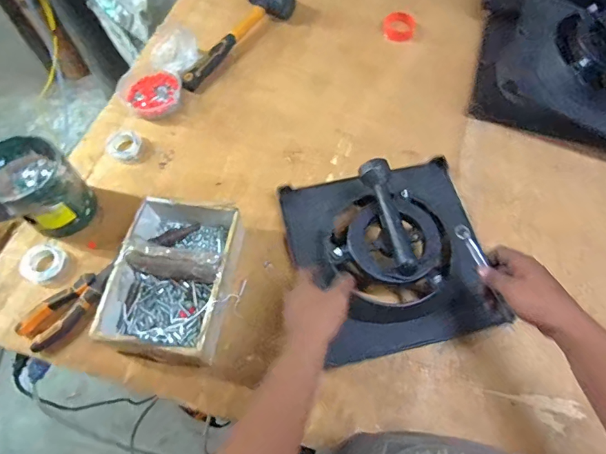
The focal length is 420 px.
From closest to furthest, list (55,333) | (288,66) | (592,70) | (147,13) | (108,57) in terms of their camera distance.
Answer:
(55,333), (592,70), (288,66), (147,13), (108,57)

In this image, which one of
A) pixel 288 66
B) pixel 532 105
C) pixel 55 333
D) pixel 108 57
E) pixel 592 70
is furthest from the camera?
pixel 108 57

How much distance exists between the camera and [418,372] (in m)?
0.596

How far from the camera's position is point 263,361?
609 mm

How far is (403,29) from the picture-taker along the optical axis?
0.914m

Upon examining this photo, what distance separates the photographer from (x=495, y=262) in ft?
1.737

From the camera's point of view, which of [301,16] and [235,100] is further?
[301,16]

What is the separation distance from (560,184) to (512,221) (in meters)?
0.131

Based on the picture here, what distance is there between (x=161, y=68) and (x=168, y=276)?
0.432 m

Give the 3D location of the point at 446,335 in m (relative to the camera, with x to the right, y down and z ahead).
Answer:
(0.206, 0.156, 0.598)

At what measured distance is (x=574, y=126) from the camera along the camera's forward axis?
76.1 cm

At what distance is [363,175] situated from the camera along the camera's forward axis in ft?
2.101

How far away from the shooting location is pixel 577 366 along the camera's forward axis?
0.448 metres

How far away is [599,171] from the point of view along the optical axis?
2.527 feet

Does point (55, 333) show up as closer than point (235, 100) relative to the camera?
Yes

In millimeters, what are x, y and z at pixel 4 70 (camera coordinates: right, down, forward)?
(-1217, -639, 1790)

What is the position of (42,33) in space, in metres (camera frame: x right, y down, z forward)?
(-0.950, -0.711, 1.599)

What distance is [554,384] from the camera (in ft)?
1.968

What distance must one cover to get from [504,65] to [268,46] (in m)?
0.474

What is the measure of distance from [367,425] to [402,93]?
600 millimetres

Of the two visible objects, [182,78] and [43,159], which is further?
[182,78]

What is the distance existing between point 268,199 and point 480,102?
0.485 m

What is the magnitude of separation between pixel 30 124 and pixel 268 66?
4.488 ft
